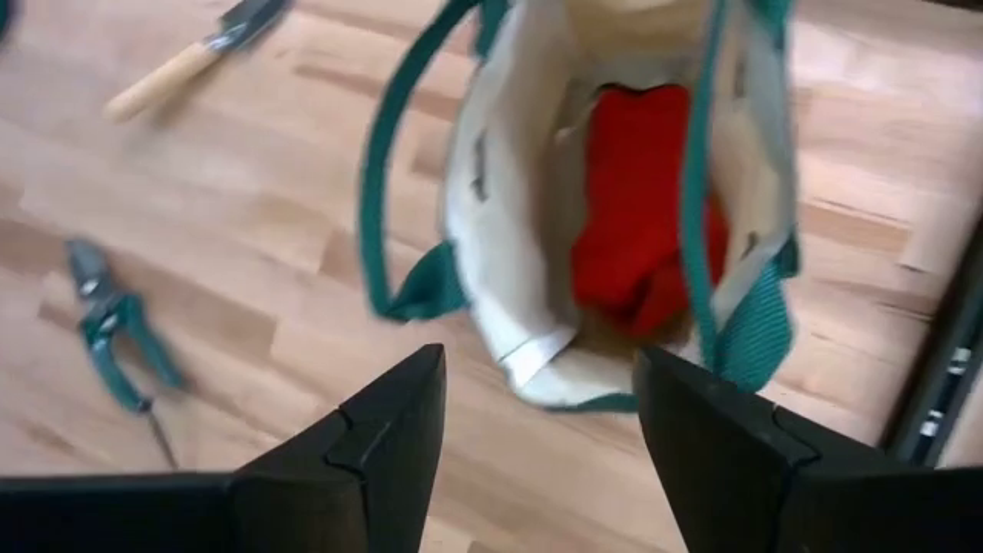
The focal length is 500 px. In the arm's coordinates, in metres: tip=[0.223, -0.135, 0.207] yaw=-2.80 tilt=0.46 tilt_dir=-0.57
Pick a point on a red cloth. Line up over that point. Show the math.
Red cloth: pixel (625, 260)
Spot straight below the gripper: (612, 310)
Gap right in the picture: about 0.007 m
Gap up in the picture: about 0.026 m
Picture right, in the arm's axes = (cos(yaw), sin(yaw)) = (cos(-2.80), sin(-2.80)) = (-0.942, -0.335)
Picture up, in the arm's axes = (-sin(yaw), cos(yaw)) = (0.335, -0.942)
Move = gap right * picture right + gap up * picture up = 0.007 * (-0.942, -0.335) + 0.026 * (0.335, -0.942) = (0.002, -0.027) m
New position = tip + move = (0.223, -0.135) + (0.002, -0.027) = (0.225, -0.162) m
Length of the move = sqrt(0.002^2 + (-0.027)^2) = 0.027 m
Lined up already (within 0.02 m)? 0.027 >= 0.02, so no
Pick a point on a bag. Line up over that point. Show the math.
Bag: pixel (564, 46)
Spot straight below the gripper: (612, 310)
Gap right in the picture: about -0.023 m
Gap up in the picture: about 0.139 m
Picture right, in the arm's axes = (cos(yaw), sin(yaw)) = (cos(-2.80), sin(-2.80)) = (-0.942, -0.335)
Picture up, in the arm's axes = (-sin(yaw), cos(yaw)) = (0.335, -0.942)
Move = gap right * picture right + gap up * picture up = -0.023 * (-0.942, -0.335) + 0.139 * (0.335, -0.942) = (0.068, -0.123) m
New position = tip + move = (0.223, -0.135) + (0.068, -0.123) = (0.291, -0.258) m
Length of the move = sqrt(0.068^2 + (-0.123)^2) = 0.141 m
Lined up already (within 0.02 m)? 0.141 >= 0.02, so no
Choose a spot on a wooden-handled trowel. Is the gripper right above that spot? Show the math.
Wooden-handled trowel: pixel (142, 92)
Spot straight below the gripper: (612, 310)
Gap right in the picture: about -0.358 m
Gap up in the picture: about 0.160 m
Picture right, in the arm's axes = (cos(yaw), sin(yaw)) = (cos(-2.80), sin(-2.80)) = (-0.942, -0.335)
Picture up, in the arm's axes = (-sin(yaw), cos(yaw)) = (0.335, -0.942)
Move = gap right * picture right + gap up * picture up = -0.358 * (-0.942, -0.335) + 0.160 * (0.335, -0.942) = (0.391, -0.031) m
New position = tip + move = (0.223, -0.135) + (0.391, -0.031) = (0.614, -0.166) m
Length of the move = sqrt(0.391^2 + (-0.031)^2) = 0.392 m
Lined up (within 0.02 m)? 0.392 >= 0.02, so no
